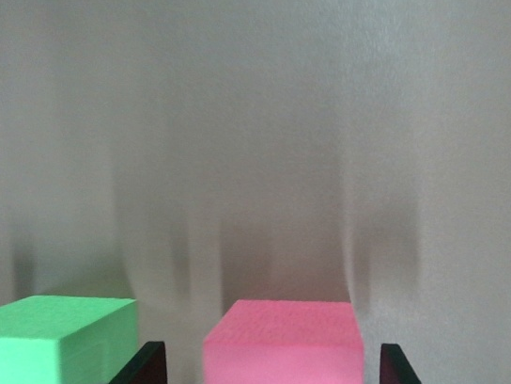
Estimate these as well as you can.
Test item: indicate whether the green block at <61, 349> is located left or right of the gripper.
left
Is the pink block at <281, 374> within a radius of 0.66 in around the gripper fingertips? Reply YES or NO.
NO
